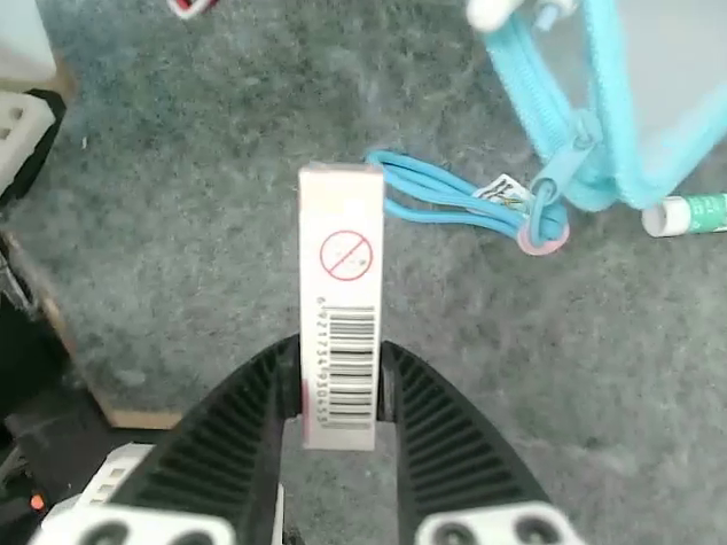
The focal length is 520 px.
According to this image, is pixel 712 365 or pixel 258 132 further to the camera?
pixel 712 365

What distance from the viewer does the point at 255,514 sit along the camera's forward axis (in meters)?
0.080

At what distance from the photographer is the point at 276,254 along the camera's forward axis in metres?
0.246

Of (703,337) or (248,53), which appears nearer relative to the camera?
(248,53)

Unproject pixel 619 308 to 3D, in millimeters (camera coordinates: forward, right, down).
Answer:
(270, 135, 19)

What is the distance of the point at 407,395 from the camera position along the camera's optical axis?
4.36 inches

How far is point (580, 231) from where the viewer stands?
262 millimetres

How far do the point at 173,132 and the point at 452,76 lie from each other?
5.12 inches

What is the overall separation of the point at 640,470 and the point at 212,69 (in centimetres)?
30.3

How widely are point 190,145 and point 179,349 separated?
3.73 inches

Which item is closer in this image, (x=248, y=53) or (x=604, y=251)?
(x=248, y=53)

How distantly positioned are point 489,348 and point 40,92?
23.7 centimetres

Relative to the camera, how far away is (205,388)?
0.824ft

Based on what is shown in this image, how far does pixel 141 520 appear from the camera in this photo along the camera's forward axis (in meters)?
0.071

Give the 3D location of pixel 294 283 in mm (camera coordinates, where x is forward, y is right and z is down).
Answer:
(249, -33, 6)

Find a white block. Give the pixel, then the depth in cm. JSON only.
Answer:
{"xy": [339, 262], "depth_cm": 10.7}

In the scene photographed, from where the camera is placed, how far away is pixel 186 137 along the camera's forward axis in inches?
9.23

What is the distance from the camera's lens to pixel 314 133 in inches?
9.46

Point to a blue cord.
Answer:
(445, 199)
